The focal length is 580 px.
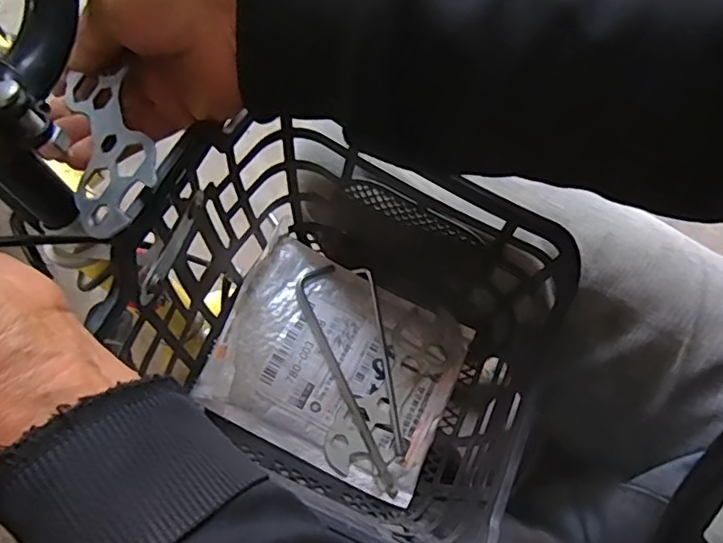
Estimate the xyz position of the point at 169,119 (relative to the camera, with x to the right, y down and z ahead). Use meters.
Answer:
(-0.096, -0.076, 0.287)

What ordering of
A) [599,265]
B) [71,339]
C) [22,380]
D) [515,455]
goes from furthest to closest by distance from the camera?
[599,265] > [515,455] > [71,339] > [22,380]

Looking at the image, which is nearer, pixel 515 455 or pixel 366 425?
pixel 515 455

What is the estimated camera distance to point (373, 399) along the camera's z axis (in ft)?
1.228

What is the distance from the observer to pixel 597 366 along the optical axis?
13.74 inches

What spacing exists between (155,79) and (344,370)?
205 mm

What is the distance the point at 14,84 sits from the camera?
21.7 cm

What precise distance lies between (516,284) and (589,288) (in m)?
0.041

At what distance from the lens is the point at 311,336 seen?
14.99 inches

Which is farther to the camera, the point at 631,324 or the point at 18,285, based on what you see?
the point at 631,324

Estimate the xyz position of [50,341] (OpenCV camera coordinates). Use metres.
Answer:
(-0.106, 0.024, 0.196)

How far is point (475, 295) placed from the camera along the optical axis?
1.251ft

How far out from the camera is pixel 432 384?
0.383m

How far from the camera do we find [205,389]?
34.4 centimetres

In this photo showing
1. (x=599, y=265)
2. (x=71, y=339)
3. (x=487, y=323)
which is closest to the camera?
(x=71, y=339)

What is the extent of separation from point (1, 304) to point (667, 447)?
355 millimetres

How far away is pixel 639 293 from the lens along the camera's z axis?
0.337 metres

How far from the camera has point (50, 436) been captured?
179 millimetres

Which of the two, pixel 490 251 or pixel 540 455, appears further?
pixel 540 455

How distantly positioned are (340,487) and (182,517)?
185 mm

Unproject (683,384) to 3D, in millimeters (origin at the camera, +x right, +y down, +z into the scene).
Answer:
(190, 67, 340)

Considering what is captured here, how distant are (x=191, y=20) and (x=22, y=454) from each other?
0.173 meters

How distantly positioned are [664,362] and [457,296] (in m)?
0.130
